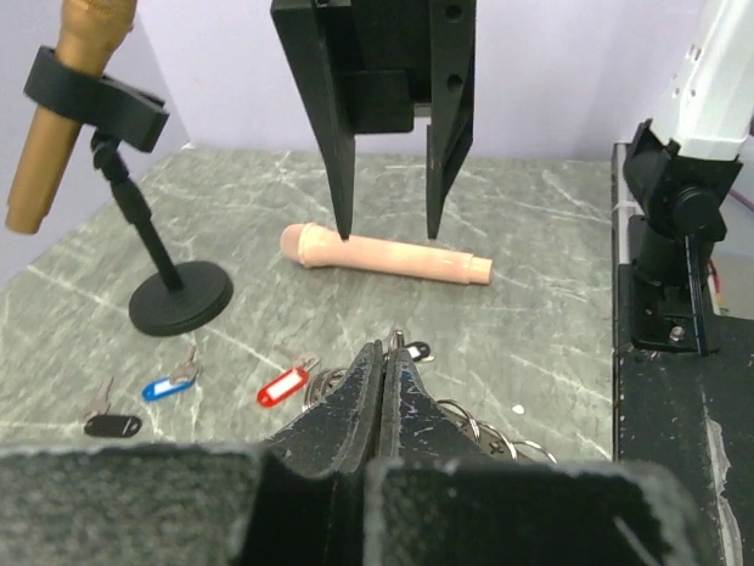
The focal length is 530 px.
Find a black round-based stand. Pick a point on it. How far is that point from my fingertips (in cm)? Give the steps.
Where the fingertips would meet: at (389, 357), depth ≈ 14.9 cm
Black round-based stand: at (170, 313), depth ≈ 54.4 cm
Ahead = object depth - fingertip depth = 54.4 - 14.9 = 39.5 cm
Right of the fingertips ≈ -24.4 cm
Down from the fingertips ≈ 0.1 cm
Total distance = √(ahead² + right² + down²) = √(39.5² + (-24.4)² + 0.1²) = 46.4 cm
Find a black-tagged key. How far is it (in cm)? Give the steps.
Location: (110, 425)
Opposite edges: (84, 426), (140, 426)
Size in pixels = 140 - 84 = 56 px
True size ≈ 5.0 cm
Distance = focal length × true size / size in pixels = 530 × 5.0 / 56 = 47.3 cm
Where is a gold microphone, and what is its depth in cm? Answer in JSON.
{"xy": [45, 157], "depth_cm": 43.2}
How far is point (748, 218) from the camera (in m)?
0.58
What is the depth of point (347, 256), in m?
0.57
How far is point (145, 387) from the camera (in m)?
0.49
